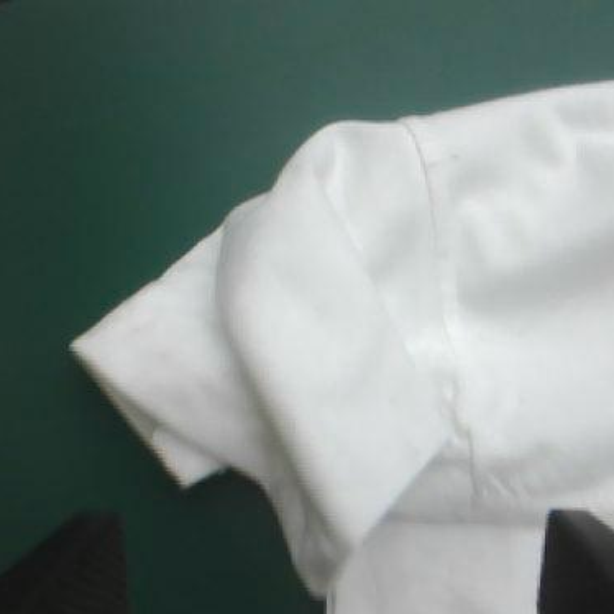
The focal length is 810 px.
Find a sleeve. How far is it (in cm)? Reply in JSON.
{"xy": [261, 361], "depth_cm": 22.0}
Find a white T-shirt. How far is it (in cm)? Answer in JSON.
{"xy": [494, 312], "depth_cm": 25.2}
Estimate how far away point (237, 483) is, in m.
0.246
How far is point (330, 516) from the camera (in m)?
0.216
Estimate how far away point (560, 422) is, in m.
0.236
